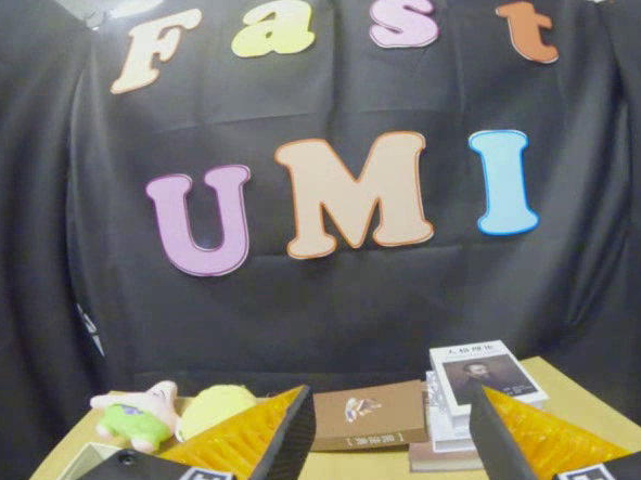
Compute the depth of the brown book seen at column 367, row 414 in camera coordinates. (Unit: centimeters) Just the number.

55

Please determine whether point column 389, row 183 is closer to the camera than point column 330, row 406. Write 1 for yes and 0 for no.

0

Between point column 574, row 283 and the brown book seen at column 367, row 414, how far is it? (Unit: centimeters) Just the number.

69

Estimate the camera's range to point column 540, row 384. (Unit: centimeters) Just the number.

60

Point column 218, row 275 is how far from point column 540, row 384? (Unit: centimeters) Just the number.

83

